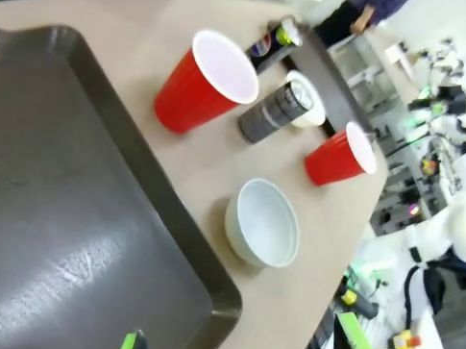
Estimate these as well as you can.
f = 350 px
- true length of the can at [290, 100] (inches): 4.6
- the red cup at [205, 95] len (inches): 4.9
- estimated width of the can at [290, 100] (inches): 1.8
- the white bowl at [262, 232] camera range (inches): 18.7
